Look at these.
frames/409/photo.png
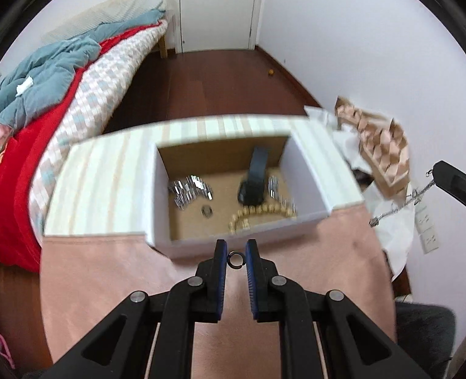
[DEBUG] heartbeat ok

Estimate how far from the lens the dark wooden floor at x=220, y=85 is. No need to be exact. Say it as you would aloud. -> One hundred twenty-four centimetres
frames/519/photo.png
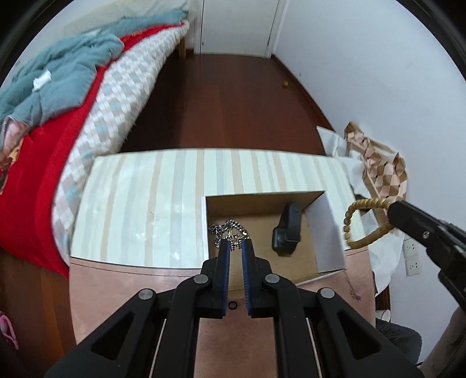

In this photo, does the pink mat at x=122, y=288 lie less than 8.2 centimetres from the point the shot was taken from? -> No
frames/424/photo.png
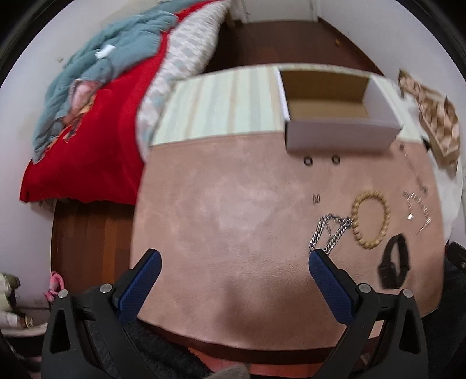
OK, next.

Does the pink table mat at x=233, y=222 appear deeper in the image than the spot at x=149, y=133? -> No
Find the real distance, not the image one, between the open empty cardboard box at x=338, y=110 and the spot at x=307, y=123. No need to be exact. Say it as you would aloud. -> Thirteen centimetres
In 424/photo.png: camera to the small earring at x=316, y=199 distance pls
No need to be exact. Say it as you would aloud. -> Twenty-two centimetres
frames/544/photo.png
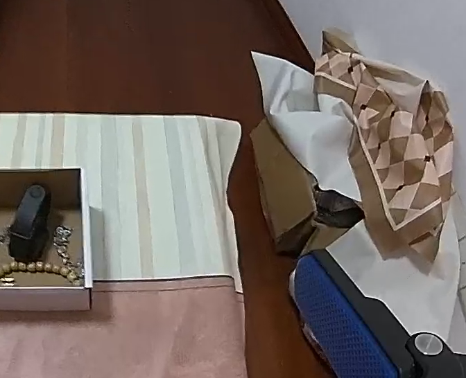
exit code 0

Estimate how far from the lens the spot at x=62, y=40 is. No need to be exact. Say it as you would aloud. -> One hundred eighteen centimetres
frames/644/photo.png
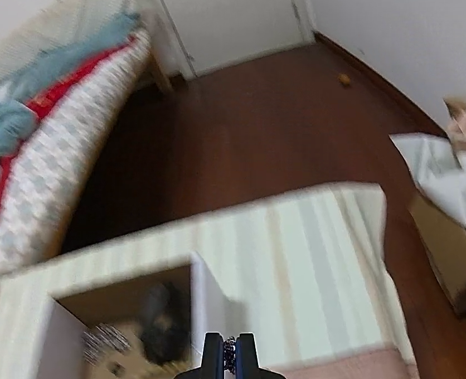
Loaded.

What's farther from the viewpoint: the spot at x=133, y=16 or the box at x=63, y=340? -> The spot at x=133, y=16
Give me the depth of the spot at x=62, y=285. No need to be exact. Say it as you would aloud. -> Forty-three centimetres
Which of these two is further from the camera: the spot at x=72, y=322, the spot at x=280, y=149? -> The spot at x=280, y=149
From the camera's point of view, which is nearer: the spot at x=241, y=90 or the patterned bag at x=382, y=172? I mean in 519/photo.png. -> The patterned bag at x=382, y=172
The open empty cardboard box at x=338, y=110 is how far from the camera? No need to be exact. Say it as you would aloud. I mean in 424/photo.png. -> Twenty-five centimetres
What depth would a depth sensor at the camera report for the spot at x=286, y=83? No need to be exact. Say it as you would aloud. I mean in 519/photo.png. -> One hundred thirty-four centimetres
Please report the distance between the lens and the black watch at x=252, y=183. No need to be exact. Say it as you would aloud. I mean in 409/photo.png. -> Twenty-two centimetres
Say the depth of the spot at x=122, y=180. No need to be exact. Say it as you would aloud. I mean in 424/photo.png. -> Forty-three centimetres
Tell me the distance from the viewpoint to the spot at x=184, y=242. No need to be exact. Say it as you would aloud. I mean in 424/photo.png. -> Twenty-five centimetres
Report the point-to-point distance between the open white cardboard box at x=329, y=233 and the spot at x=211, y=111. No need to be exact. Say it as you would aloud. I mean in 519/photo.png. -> One hundred six centimetres
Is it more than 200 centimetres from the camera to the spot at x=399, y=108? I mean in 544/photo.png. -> No
